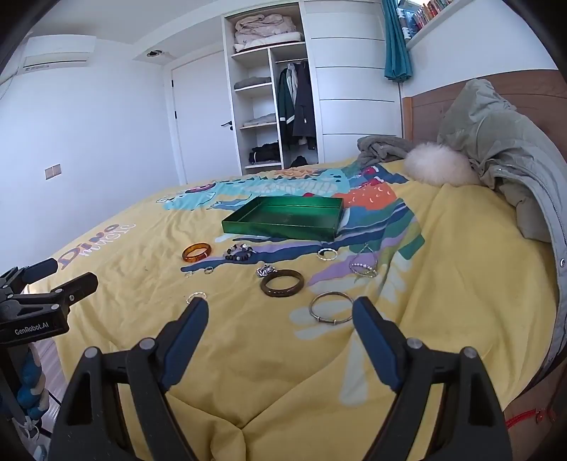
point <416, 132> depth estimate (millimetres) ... 1102
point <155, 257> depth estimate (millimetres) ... 508
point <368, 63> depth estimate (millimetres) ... 1224
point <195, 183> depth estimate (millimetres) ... 1464
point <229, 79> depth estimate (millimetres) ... 1502
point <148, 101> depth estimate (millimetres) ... 1896
